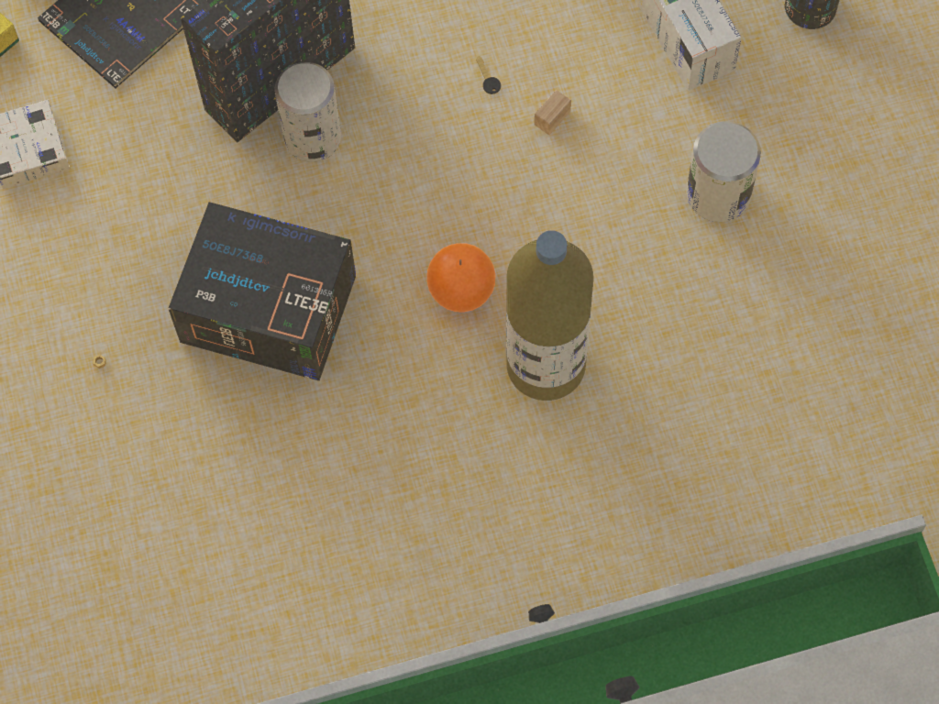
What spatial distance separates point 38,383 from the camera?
8.034ft

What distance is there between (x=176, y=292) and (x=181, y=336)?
79mm

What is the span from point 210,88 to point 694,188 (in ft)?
1.82

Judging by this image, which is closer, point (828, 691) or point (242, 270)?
point (828, 691)

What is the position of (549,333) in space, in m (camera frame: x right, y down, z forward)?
(0.082, -0.019, 2.256)

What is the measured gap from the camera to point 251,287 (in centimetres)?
238.3

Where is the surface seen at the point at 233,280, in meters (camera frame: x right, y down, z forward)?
(-0.255, -0.077, 2.386)

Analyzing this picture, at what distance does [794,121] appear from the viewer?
255.9cm

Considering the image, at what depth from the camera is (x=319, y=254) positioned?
2.40 m

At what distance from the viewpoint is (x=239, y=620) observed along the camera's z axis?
234.3cm

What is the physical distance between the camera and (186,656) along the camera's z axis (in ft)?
7.64

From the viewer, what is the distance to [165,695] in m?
2.31

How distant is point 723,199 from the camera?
2453 millimetres

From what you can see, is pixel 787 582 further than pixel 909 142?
No

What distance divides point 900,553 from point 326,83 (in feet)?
2.63

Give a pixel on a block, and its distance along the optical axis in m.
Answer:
(552, 112), 2.537 m

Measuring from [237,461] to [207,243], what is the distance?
0.786 ft

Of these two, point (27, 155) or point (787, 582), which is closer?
point (787, 582)
